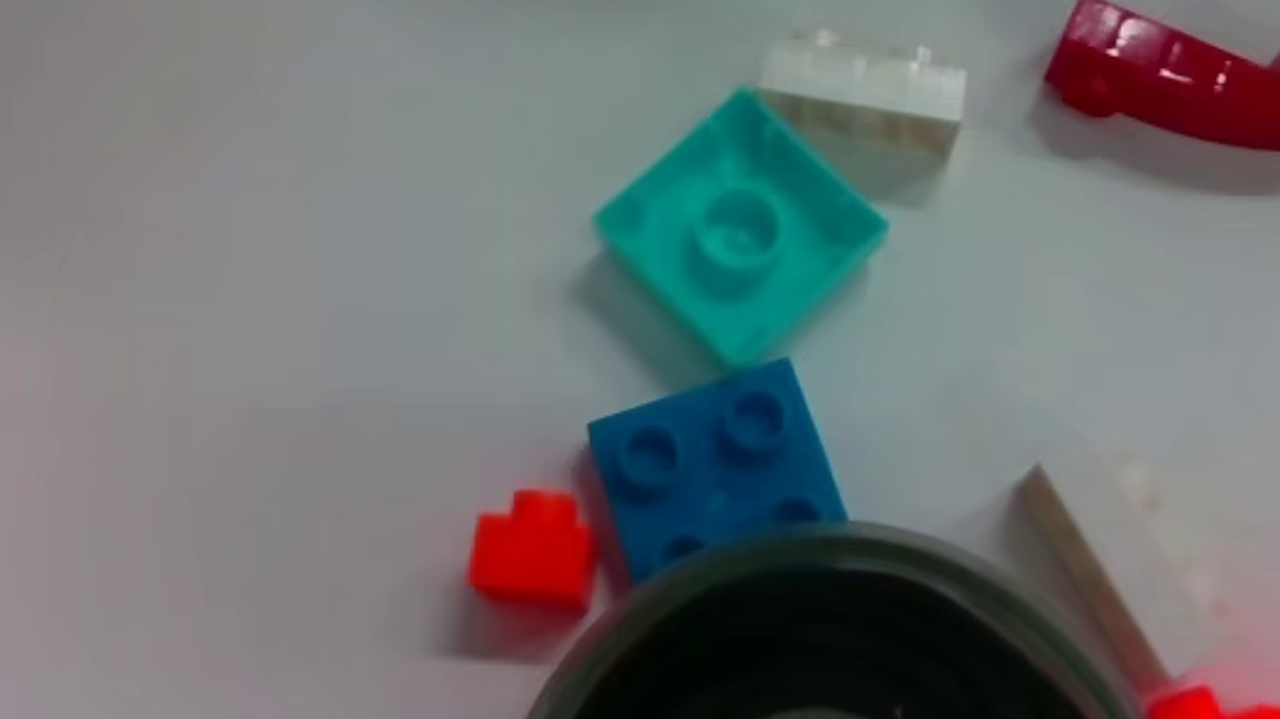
Query: If the arm's fingers were set just wide enough for the teal block at <740, 228>, would they be too narrow for the red block at <532, 558>?
A) yes B) no
Result: B)
Query: Wedging a spacer between the teal block at <740, 228> and the red block at <532, 558>, should it be placed just left or right of the red block at <532, 558> in the image?
A) left B) right
Result: B)
Query: To bring the teal block at <740, 228> toward the red block at <532, 558>, should the gripper drag it rightward in the image?
A) no B) yes
Result: A)
Query: When grasped by the same hand, would the red block at <532, 558> stick out less far from the fingers than the teal block at <740, 228>?
A) no B) yes
Result: B)
